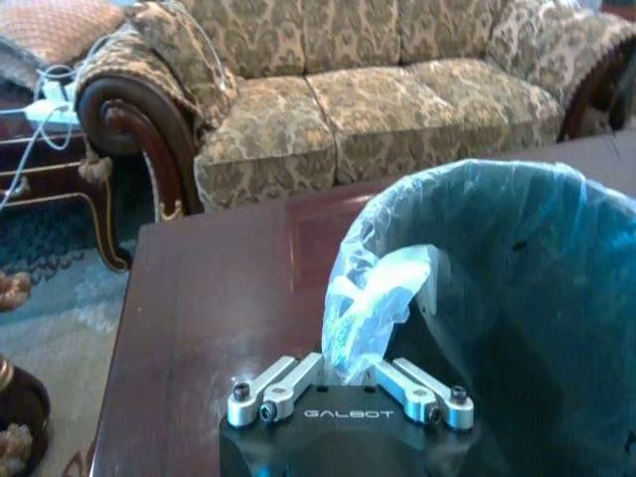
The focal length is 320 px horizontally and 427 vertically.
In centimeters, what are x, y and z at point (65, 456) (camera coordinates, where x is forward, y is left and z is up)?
(94.5, 76.3, -48.1)

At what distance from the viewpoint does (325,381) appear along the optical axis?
0.597ft

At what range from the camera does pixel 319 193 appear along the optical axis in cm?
86.2

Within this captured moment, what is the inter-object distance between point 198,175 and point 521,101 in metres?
1.38

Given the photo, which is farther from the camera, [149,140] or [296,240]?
[149,140]

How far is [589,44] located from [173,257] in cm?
177.5

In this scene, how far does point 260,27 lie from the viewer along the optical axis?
1510 millimetres

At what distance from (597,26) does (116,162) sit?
203.3 cm

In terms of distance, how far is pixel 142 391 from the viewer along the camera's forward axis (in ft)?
1.66

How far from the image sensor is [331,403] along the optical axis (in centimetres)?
15.4

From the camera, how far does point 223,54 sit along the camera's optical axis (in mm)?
1486

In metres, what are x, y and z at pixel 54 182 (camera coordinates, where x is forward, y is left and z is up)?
(1.149, 0.965, 0.157)

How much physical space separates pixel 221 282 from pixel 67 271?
3.815 ft

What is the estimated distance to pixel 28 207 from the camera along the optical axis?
3.836 ft

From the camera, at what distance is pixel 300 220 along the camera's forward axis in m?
0.80

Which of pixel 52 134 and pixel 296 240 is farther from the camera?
pixel 52 134

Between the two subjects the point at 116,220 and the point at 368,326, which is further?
the point at 116,220

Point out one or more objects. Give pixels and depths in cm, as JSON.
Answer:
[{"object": "bag", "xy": [373, 298], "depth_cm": 18.8}, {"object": "bin", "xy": [517, 298], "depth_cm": 28.5}]
